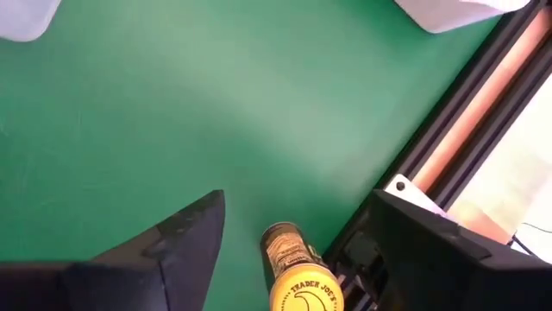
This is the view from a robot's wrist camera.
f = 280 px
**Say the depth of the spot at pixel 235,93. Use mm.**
280 mm.

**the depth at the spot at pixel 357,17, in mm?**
283 mm.

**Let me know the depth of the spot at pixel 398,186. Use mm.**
283 mm.

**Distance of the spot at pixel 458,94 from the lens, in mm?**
288 mm.

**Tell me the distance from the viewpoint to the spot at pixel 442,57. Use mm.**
294 mm.

